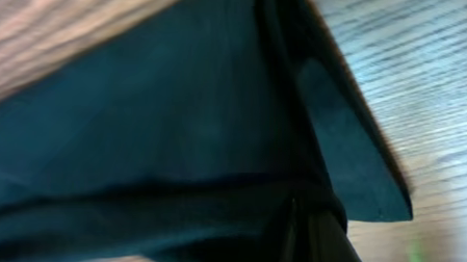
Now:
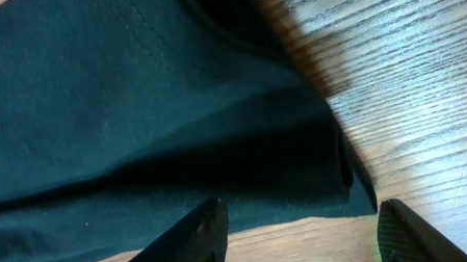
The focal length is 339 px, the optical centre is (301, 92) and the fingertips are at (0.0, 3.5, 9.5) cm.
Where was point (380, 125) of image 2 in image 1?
[426, 138]
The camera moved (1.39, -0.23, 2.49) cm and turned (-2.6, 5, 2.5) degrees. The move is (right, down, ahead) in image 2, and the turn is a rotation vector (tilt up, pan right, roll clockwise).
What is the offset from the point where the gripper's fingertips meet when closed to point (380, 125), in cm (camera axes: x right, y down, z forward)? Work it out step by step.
Same point in image 1: (426, 138)
Lens distortion: small, but the shift is too small to rely on once the turn is undone
Depth ≈ 15.7 cm
Right of the camera = (x - centre x) · depth / focal length = (380 - 301) · 15.7 / 339 = 3.7 cm
Down from the camera = (y - centre y) · depth / focal length = (125 - 92) · 15.7 / 339 = 1.5 cm
Offset = (right, down, depth) - fingertips = (3.7, 1.5, 15.7) - (0.0, 3.5, 9.5) = (3.7, -2.0, 6.2) cm
Is that point where the fingertips would close? no
